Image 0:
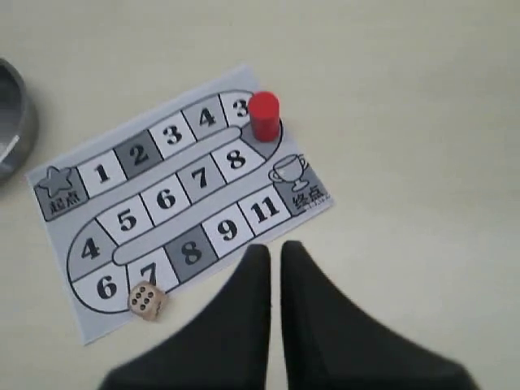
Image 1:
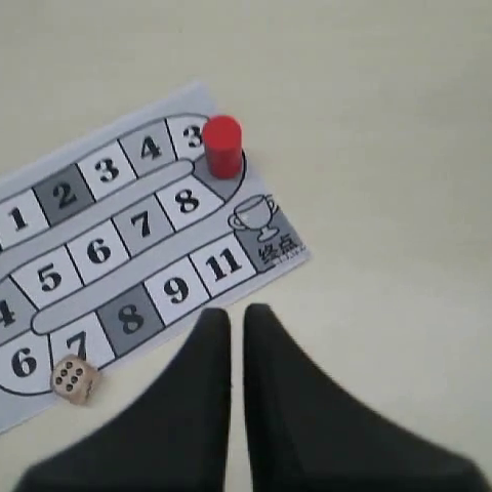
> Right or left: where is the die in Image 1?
Left
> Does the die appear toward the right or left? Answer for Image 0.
Left
